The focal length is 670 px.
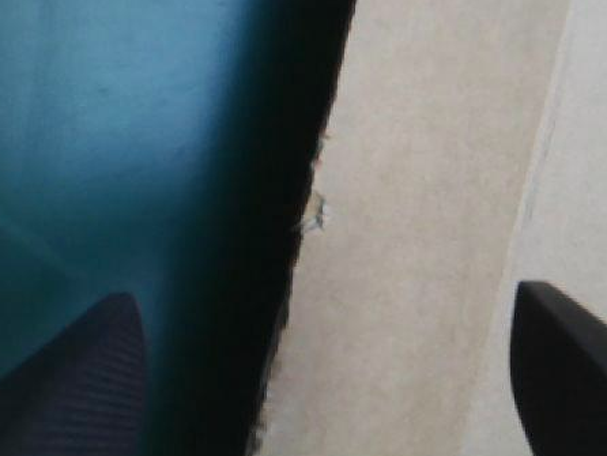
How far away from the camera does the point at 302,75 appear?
0.541 ft

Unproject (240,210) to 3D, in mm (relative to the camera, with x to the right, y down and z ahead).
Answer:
(-15, -4, 164)

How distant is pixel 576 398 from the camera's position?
0.096m

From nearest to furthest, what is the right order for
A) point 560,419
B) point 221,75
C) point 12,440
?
point 12,440 → point 560,419 → point 221,75

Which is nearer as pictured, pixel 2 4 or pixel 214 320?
pixel 2 4

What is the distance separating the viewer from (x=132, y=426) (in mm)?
116

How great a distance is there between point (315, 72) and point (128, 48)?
0.047 meters

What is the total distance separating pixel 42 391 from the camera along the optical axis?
0.088 m

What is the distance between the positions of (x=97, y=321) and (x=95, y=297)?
4.8 cm

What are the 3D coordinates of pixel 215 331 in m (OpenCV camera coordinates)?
(-0.021, 0.025, 0.168)

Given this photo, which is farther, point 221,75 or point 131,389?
point 221,75

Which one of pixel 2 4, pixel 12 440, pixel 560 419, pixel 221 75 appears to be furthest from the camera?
pixel 221 75

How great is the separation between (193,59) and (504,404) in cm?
15.5

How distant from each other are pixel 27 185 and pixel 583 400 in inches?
4.31

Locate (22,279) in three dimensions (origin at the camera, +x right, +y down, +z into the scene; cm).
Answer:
(-5.8, 1.0, 14.3)

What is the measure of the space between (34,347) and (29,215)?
0.028 metres

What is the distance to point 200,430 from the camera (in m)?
0.172

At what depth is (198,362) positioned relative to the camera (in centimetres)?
16.7

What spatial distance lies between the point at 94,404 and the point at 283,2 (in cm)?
10.2

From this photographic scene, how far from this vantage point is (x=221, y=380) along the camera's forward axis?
0.171 metres

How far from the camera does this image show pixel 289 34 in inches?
6.34

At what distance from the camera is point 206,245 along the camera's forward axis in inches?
6.37
